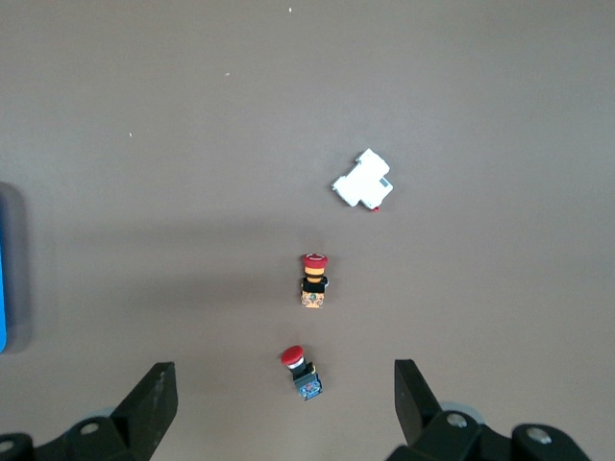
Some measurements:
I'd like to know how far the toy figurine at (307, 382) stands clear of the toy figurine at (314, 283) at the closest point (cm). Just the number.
7.1
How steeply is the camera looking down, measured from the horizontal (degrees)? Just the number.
82
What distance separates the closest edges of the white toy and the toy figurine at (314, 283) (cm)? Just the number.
8.5
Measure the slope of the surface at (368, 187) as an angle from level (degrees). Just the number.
2
